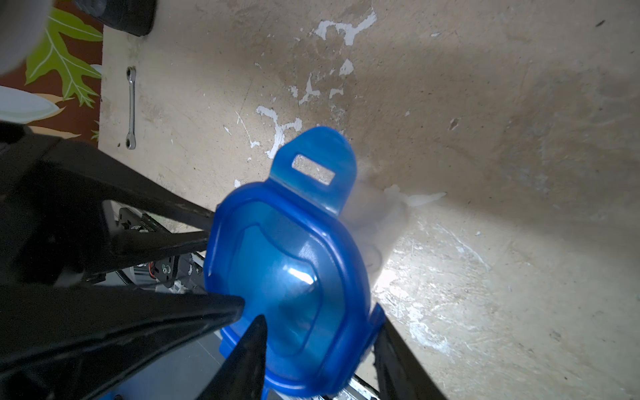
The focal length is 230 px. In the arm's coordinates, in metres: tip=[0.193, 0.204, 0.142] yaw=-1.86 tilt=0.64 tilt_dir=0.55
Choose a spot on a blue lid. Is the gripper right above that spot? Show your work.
Blue lid: at (283, 254)
Going straight down, the gripper lands at: (319, 327)
Error right in the picture ~ -0.011 m
Error up in the picture ~ 0.030 m
Picture right, in the arm's axes = (cos(yaw), sin(yaw)) = (cos(-1.86), sin(-1.86)) = (-0.285, -0.958)
Picture up, in the arm's axes = (-sin(yaw), cos(yaw)) = (0.958, -0.285)
Move = error right * picture right + error up * picture up = -0.011 * (-0.285, -0.958) + 0.030 * (0.958, -0.285) = (0.032, 0.002) m
Goal = tip + move = (0.193, 0.204) + (0.032, 0.002) = (0.225, 0.206) m
Length of the move = sqrt(0.032**2 + 0.002**2) = 0.032 m
Lined up (within 0.02 m)? 0.032 >= 0.02, so no
